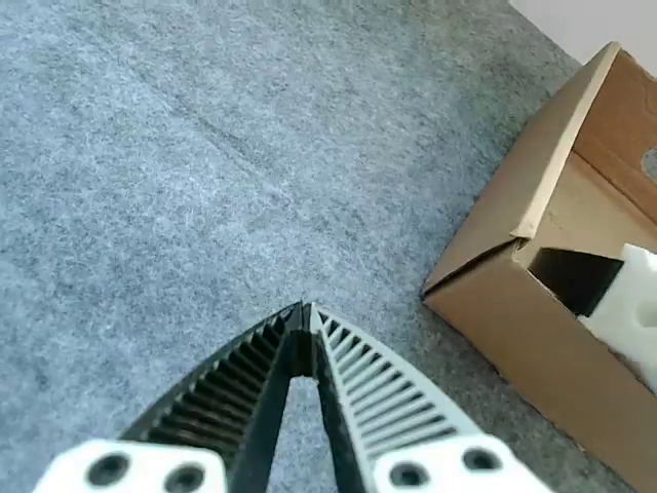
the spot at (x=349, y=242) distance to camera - 20.2 centimetres
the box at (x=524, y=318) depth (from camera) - 17.1 centimetres
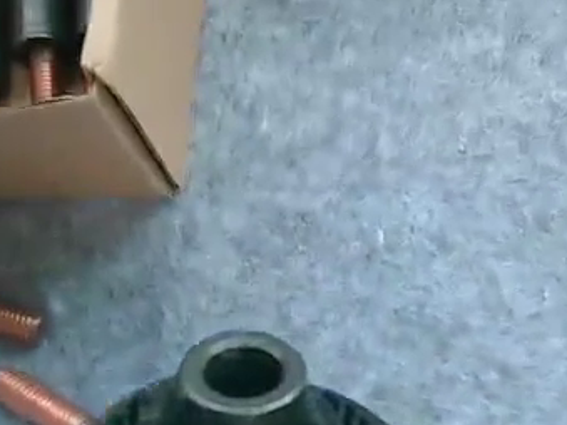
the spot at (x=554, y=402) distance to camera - 18.4 centimetres
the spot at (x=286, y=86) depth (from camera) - 22.2 centimetres
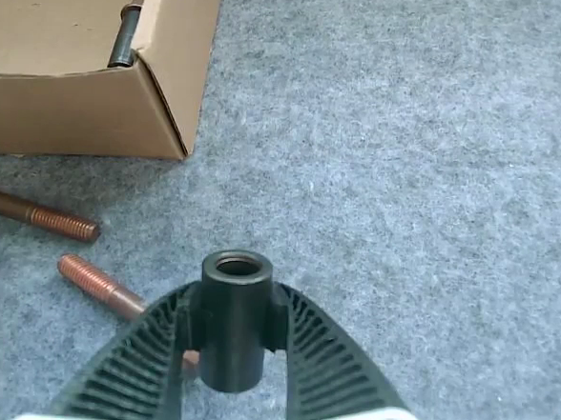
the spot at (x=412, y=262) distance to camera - 17.4 centimetres
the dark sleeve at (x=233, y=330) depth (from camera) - 11.3 centimetres
